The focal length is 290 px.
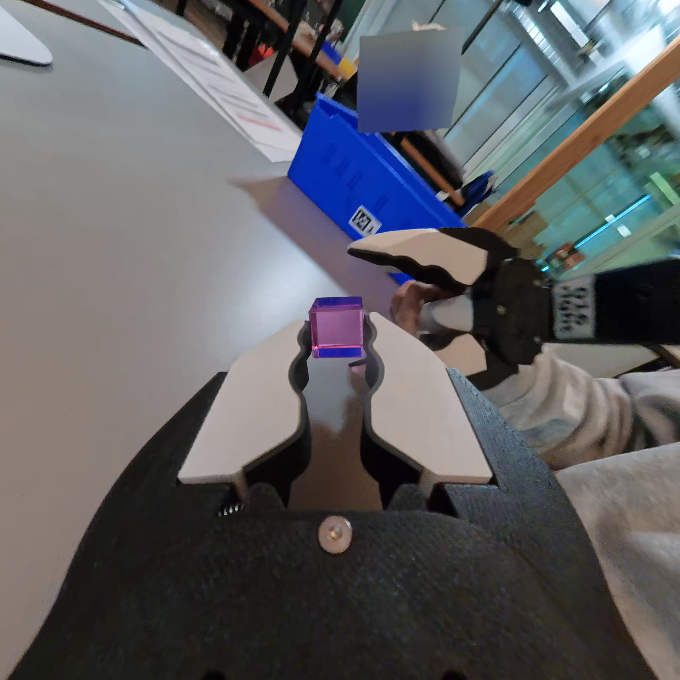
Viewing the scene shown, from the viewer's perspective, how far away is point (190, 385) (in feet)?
0.507

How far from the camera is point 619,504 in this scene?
0.755 ft

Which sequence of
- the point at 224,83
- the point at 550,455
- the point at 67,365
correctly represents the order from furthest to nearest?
the point at 224,83
the point at 550,455
the point at 67,365

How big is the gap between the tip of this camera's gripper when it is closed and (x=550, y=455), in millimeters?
329

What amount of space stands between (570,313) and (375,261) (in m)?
0.134

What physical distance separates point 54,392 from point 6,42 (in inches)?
11.50

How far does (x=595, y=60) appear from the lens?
369.0 cm

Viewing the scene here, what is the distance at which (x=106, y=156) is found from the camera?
0.214 meters

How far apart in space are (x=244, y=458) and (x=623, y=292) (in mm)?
203

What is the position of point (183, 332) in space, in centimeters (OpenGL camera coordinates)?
(-9.3, 0.4, -17.0)

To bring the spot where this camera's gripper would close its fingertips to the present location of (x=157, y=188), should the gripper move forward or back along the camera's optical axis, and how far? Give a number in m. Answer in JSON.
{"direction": "forward", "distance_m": 0.084}

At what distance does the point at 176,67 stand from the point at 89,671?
0.583 meters

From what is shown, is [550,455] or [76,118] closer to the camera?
[76,118]

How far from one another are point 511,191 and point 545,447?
2.745 m

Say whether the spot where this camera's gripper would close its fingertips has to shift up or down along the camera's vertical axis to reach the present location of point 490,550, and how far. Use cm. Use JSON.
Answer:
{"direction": "down", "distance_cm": 4.5}

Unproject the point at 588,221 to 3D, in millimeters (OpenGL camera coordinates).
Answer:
(4132, 1976, -4745)

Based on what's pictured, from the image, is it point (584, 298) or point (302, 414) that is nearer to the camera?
point (302, 414)

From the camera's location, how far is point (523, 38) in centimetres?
453.2

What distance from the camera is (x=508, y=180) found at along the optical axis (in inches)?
183.62

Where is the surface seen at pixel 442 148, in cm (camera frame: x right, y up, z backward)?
(52.8, 98.7, -147.4)

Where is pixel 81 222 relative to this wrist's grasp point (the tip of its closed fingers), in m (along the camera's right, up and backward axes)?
(-0.153, 0.061, -0.026)

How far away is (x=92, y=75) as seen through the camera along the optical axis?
263 mm

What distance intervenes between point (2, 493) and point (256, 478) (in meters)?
0.100

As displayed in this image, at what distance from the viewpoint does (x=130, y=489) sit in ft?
0.198

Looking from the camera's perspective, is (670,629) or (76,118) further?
(76,118)

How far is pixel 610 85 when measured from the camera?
340.9 centimetres

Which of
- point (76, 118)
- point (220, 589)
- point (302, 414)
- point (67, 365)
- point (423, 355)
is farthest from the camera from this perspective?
point (76, 118)
